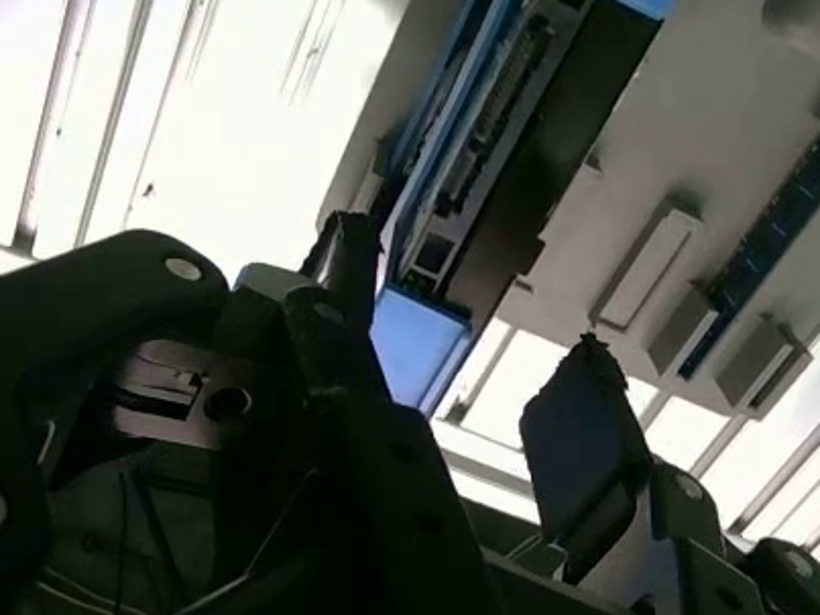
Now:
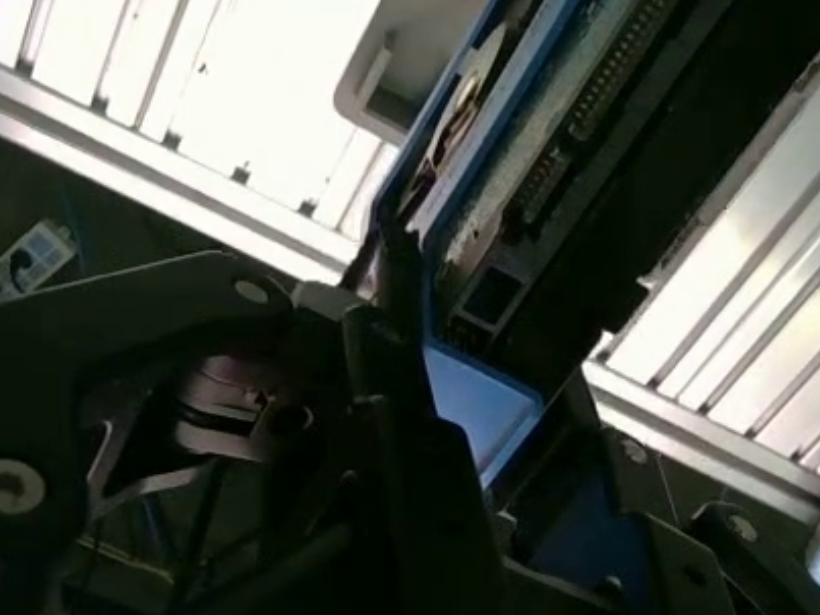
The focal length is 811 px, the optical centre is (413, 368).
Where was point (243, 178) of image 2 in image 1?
hidden
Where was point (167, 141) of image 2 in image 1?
hidden
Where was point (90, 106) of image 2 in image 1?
[12, 246]
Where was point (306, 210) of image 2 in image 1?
hidden
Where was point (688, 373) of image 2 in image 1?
[782, 514]
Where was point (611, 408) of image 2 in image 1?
hidden
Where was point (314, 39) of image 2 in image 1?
[288, 147]
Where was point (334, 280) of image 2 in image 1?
hidden
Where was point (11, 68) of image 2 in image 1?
out of view
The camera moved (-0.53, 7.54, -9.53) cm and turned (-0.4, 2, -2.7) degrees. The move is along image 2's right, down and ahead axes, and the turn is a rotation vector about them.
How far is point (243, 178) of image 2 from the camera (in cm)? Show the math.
Same point in image 1: hidden, so can't triangulate
Depth ≈ 44.5 cm
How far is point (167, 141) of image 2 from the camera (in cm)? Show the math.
Same point in image 1: hidden, so can't triangulate
Depth ≈ 43.4 cm
